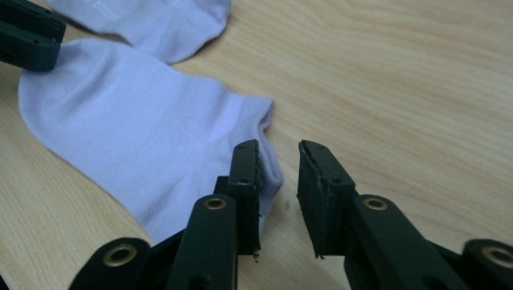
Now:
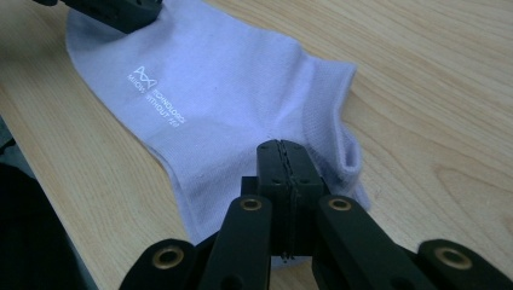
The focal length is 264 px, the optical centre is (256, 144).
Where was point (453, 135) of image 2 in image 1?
[344, 148]
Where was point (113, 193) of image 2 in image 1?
[52, 237]
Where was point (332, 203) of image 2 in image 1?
on the gripper
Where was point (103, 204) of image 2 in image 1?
[42, 249]
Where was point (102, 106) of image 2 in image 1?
[42, 156]
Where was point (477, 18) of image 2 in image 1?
[359, 50]
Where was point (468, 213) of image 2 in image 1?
hidden
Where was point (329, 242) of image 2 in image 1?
on the gripper
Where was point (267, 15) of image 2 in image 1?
[191, 59]
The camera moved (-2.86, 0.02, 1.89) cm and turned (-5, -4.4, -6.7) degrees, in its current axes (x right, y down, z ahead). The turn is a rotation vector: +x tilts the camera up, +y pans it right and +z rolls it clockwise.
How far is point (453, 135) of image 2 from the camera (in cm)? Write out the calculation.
Same point in image 1: (344, 148)
Lens distortion: small
Without the rotation = (344, 148) rotated by (5, 4.4, 6.7) degrees = (367, 137)
Disparity in x = 367 - 453 = -86 px
Pixels from centre = 367 - 256 = 111 px
Depth = (focal length × move right - pixels from centre × move ahead) / disparity = (264 × (-2.86) - 111 × 1.89) / (-86) = (-755.04 - 209.79) / (-86) = -964.83 / (-86) = 11.2 cm
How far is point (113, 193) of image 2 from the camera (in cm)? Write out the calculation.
Same point in image 1: (52, 237)
Lens distortion: small
Without the rotation = (52, 237) rotated by (5, 4.4, 6.7) degrees = (79, 186)
Disparity in x = 79 - 113 = -34 px
Pixels from centre = 79 - 256 = -177 px
Depth = (focal length × move right - pixels from centre × move ahead) / disparity = (264 × (-2.86) - (-177) × 1.89) / (-34) = (-755.04 - (-334.53)) / (-34) = -420.51 / (-34) = 12.4 cm
